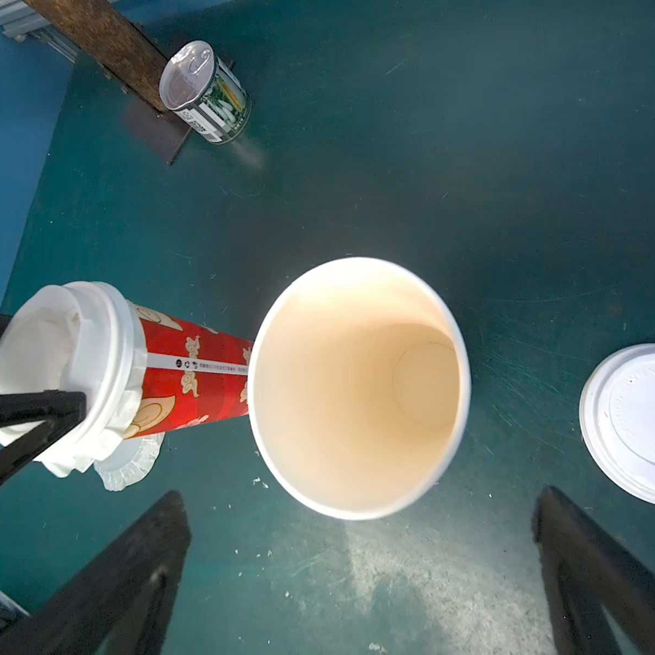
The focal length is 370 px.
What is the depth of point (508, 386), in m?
0.27
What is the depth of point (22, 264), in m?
0.55
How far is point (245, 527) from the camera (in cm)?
32.7
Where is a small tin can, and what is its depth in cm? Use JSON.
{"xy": [204, 94], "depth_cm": 37.6}
